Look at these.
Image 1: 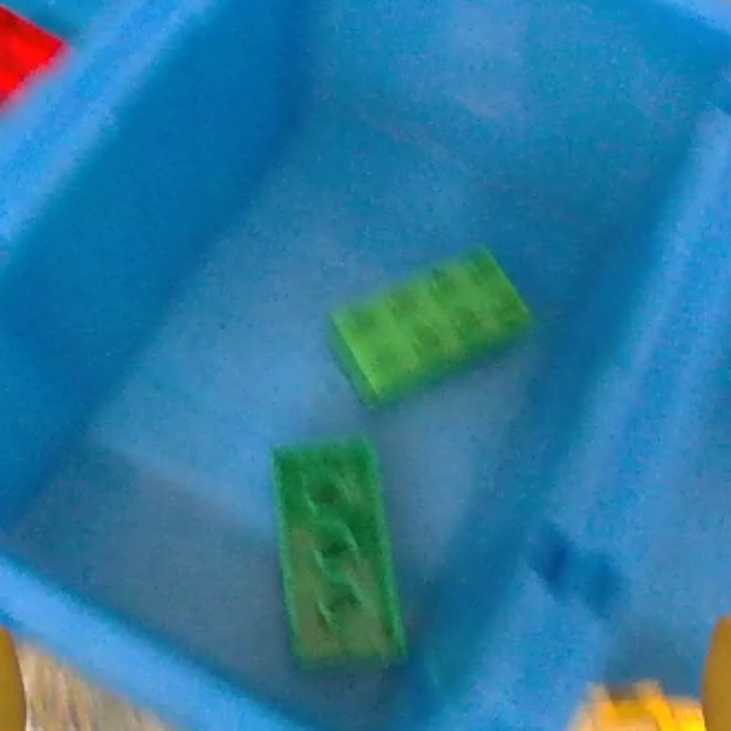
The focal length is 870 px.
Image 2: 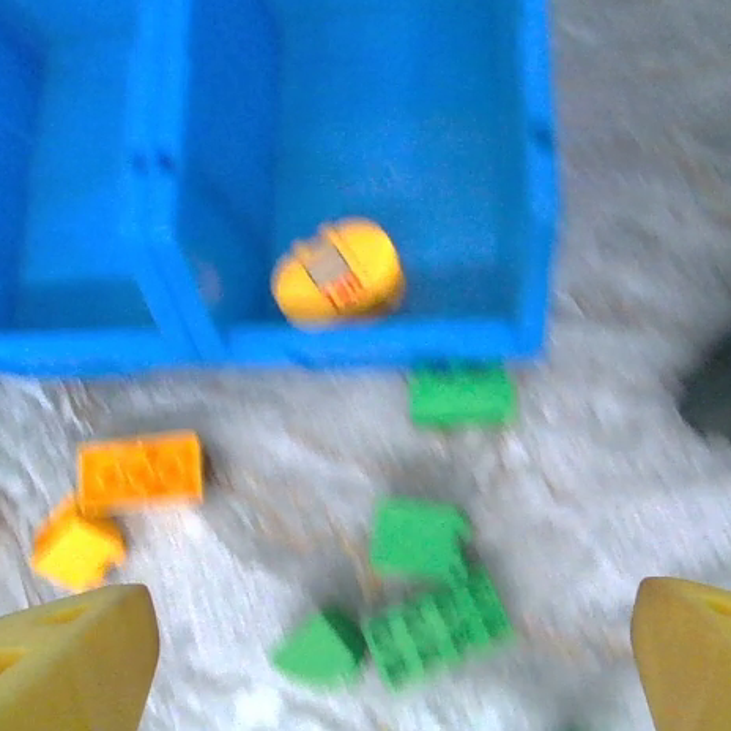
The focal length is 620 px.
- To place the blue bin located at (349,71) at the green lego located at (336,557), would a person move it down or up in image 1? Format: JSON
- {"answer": "down"}
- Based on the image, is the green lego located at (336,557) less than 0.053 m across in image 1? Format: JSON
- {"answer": true}
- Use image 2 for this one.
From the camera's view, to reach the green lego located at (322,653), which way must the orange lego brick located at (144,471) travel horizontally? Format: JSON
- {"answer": "right"}
